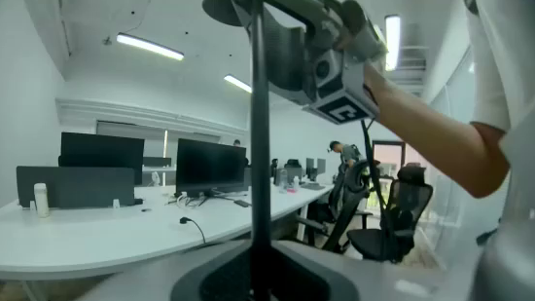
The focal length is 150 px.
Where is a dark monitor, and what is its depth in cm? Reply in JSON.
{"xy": [204, 166], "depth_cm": 110.3}
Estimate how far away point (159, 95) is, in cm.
333.1
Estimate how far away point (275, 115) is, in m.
5.06
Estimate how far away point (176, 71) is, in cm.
334.3
